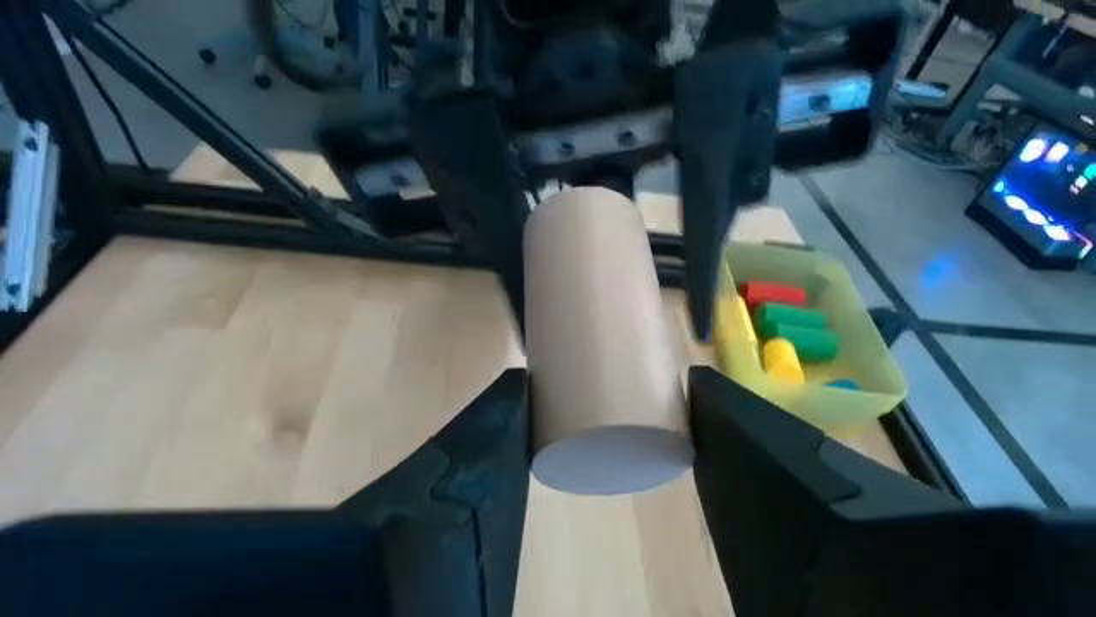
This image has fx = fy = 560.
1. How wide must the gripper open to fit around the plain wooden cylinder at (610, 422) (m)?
Somewhere near 0.027 metres.
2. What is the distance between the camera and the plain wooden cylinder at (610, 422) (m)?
Around 0.088 metres.
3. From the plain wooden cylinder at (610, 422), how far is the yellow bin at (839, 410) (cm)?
It comes to 41.9 centimetres.
